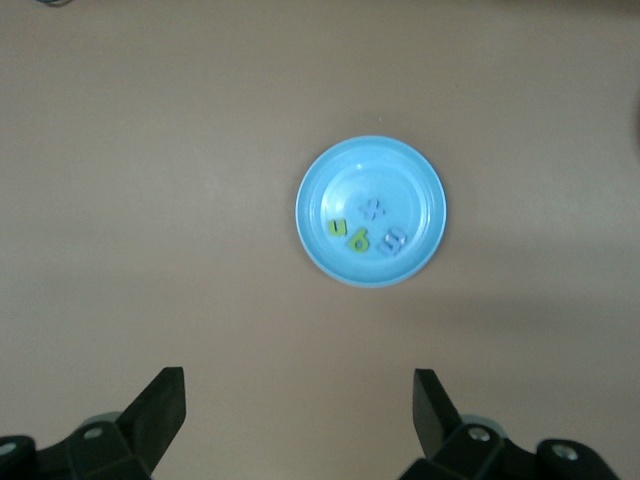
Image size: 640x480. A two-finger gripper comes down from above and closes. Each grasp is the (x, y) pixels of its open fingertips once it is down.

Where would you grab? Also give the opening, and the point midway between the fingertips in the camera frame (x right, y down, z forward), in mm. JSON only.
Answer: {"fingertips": [[350, 285], [369, 225]], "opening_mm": 88, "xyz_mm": [51, 16, 544]}

